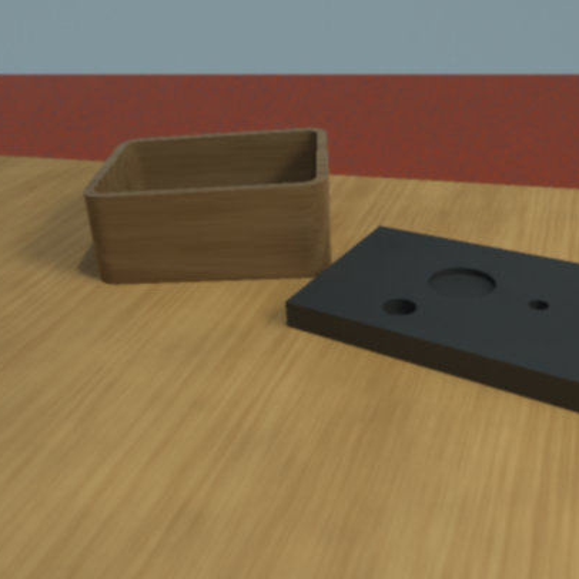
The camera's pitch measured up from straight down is 61 degrees.
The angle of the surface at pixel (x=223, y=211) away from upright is 0 degrees.
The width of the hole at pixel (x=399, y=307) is 0.8 inches.
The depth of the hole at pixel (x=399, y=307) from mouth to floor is 0.4 inches.
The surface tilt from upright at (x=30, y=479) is 90 degrees.
